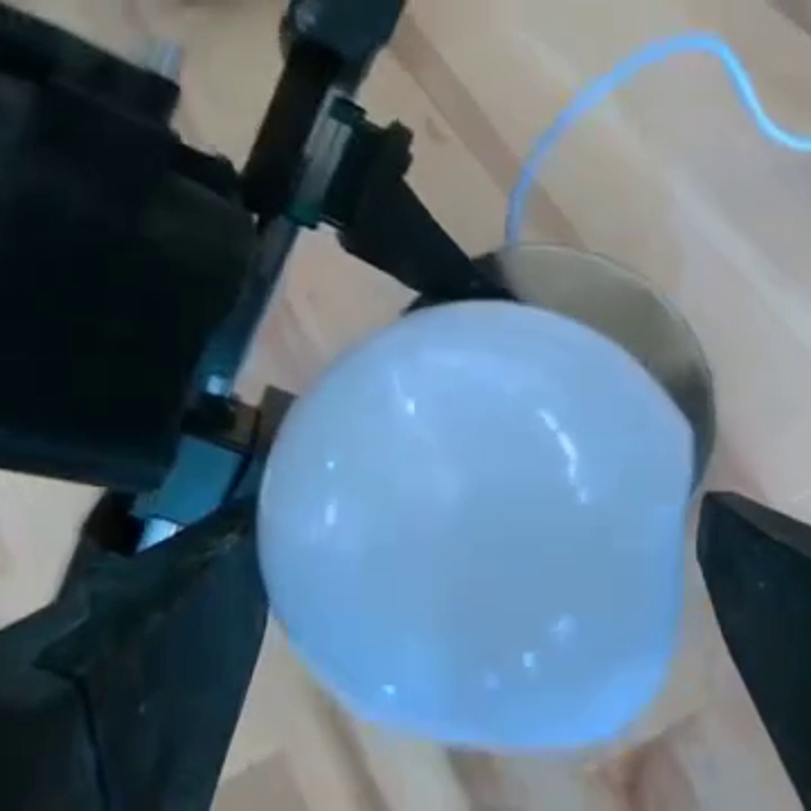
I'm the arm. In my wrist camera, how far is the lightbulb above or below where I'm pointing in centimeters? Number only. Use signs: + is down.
-1.2
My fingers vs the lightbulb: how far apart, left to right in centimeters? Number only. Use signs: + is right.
-0.5
